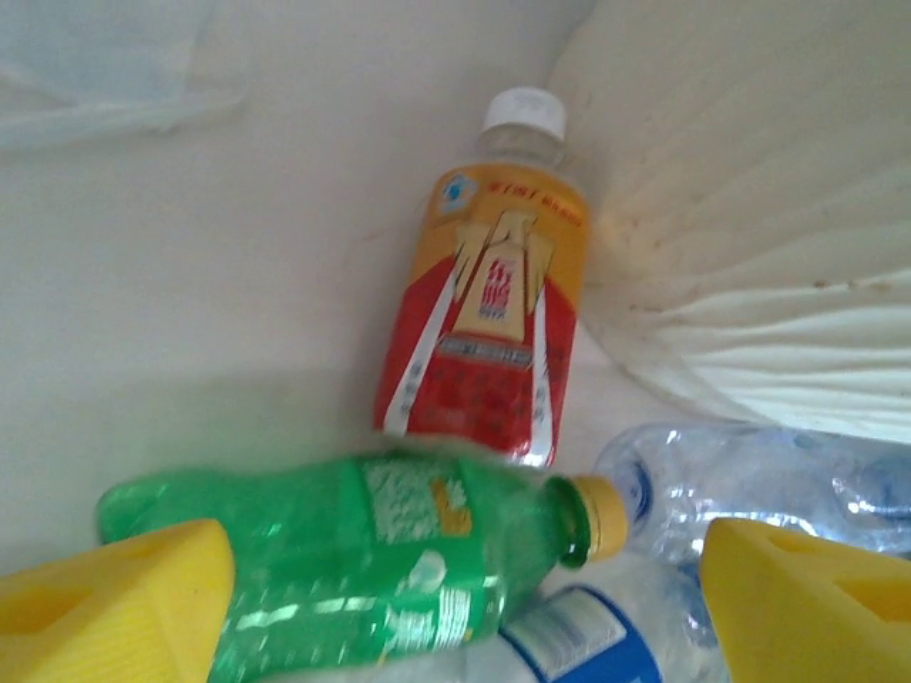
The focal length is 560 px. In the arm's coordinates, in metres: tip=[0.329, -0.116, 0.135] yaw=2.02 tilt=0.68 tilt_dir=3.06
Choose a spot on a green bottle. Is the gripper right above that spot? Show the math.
Green bottle: pixel (356, 562)
Where the gripper would land: (374, 496)
Gap right in the picture ≈ -0.006 m
Gap up in the picture ≈ -0.016 m
Picture right, in the arm's axes = (cos(yaw), sin(yaw)) = (cos(2.02), sin(2.02)) = (-0.434, 0.901)
Picture up, in the arm's axes = (-sin(yaw), cos(yaw)) = (-0.901, -0.434)
Move = gap right × picture right + gap up × picture up = -0.006 × (-0.434, 0.901) + (-0.016) × (-0.901, -0.434) = (0.017, 0.002) m
Goal = tip + move = (0.329, -0.116) + (0.017, 0.002) = (0.346, -0.114) m
Distance to move = √(0.017² + 0.002²) = 0.017 m
Lined up (within 0.02 m)? 0.017 < 0.02, so yes
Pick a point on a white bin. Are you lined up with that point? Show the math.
White bin: pixel (740, 214)
Where the gripper would land: (374, 496)
Gap right in the picture ≈ 0.084 m
Gap up in the picture ≈ 0.074 m
Picture right, in the arm's axes = (cos(yaw), sin(yaw)) = (cos(2.02), sin(2.02)) = (-0.434, 0.901)
Picture up, in the arm's axes = (-sin(yaw), cos(yaw)) = (-0.901, -0.434)
Move = gap right × picture right + gap up × picture up = 0.084 × (-0.434, 0.901) + 0.074 × (-0.901, -0.434) = (-0.103, 0.044) m
Goal = tip + move = (0.329, -0.116) + (-0.103, 0.044) = (0.226, -0.072) m
Distance to move = √((-0.103)² + 0.044²) = 0.112 m
Lined up (within 0.02 m)? 0.112 ≥ 0.02, so no
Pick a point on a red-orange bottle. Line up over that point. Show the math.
Red-orange bottle: pixel (491, 320)
Where the gripper would land: (374, 496)
Gap right in the picture ≈ 0.033 m
Gap up in the picture ≈ 0.050 m
Picture right, in the arm's axes = (cos(yaw), sin(yaw)) = (cos(2.02), sin(2.02)) = (-0.434, 0.901)
Picture up, in the arm's axes = (-sin(yaw), cos(yaw)) = (-0.901, -0.434)
Move = gap right × picture right + gap up × picture up = 0.033 × (-0.434, 0.901) + 0.050 × (-0.901, -0.434) = (-0.059, 0.008) m
Goal = tip + move = (0.329, -0.116) + (-0.059, 0.008) = (0.270, -0.108) m
Distance to move = √((-0.059)² + 0.008²) = 0.060 m
Already lined up (within 0.02 m)? 0.060 ≥ 0.02, so no
